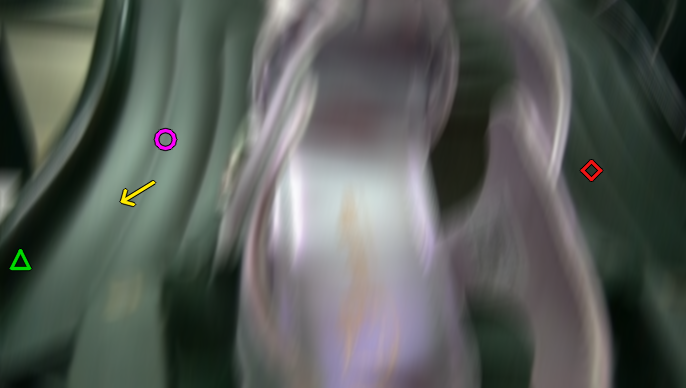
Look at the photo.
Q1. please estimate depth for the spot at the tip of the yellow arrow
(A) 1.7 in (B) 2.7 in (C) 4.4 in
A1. C

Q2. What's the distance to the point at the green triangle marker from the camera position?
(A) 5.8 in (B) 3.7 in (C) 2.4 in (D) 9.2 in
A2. B

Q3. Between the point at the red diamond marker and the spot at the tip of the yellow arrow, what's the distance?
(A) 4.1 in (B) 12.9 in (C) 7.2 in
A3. C

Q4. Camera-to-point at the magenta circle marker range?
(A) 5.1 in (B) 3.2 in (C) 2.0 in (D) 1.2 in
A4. A

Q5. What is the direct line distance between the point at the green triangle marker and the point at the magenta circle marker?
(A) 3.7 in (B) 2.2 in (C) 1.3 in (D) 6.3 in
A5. B

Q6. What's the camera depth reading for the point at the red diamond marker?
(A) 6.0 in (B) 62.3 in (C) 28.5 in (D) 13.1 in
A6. A

